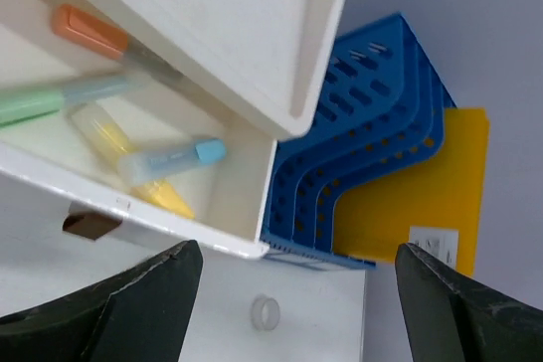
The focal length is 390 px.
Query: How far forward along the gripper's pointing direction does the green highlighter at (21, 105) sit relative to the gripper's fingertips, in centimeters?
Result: 12 cm along the approach axis.
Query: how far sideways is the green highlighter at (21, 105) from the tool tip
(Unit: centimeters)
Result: Should be 18 cm left.
